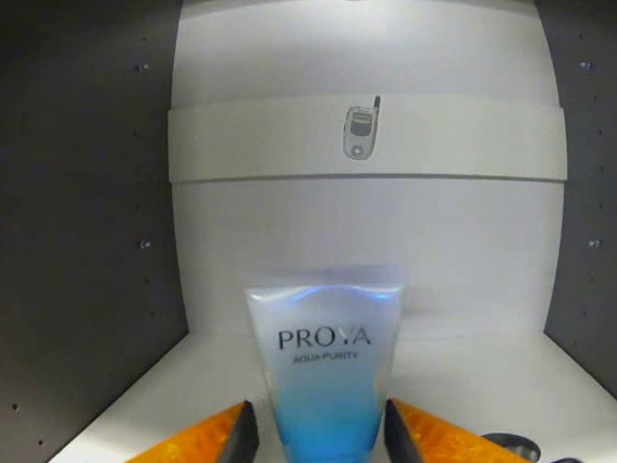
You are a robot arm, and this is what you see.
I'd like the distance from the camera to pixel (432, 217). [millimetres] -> 277
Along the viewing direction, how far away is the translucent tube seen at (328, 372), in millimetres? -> 95
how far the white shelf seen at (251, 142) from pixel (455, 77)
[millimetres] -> 188
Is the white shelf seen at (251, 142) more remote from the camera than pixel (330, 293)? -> Yes
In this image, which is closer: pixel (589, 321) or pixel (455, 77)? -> pixel (589, 321)
